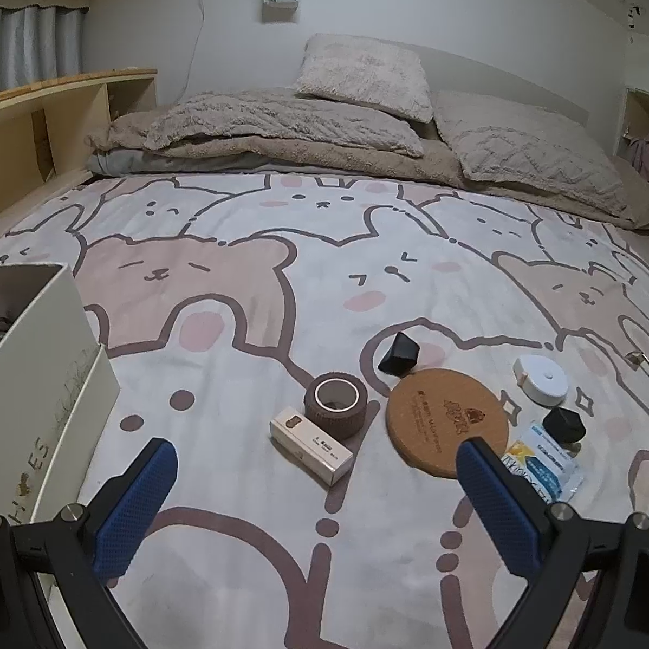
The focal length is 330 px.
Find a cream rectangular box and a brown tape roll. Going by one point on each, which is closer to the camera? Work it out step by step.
Cream rectangular box: pixel (322, 454), depth: about 19.3 cm
Brown tape roll: pixel (337, 398), depth: about 21.9 cm
Comparison: 19.3 < 21.9
Closer to the camera: cream rectangular box
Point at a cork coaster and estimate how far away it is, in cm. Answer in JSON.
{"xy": [436, 408], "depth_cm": 23.1}
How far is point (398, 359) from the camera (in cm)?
25.7
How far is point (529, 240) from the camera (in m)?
0.500
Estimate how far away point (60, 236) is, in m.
0.420
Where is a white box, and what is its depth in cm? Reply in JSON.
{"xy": [53, 374], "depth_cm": 15.3}
